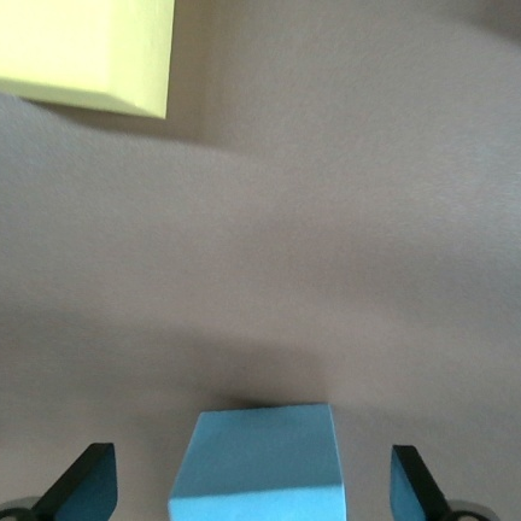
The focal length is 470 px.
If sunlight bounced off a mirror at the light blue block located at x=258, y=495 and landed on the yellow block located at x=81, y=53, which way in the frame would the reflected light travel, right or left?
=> left
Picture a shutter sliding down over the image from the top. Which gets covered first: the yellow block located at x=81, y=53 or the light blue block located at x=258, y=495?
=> the yellow block
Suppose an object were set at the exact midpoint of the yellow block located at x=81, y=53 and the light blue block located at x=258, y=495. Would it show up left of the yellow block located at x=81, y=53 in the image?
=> no
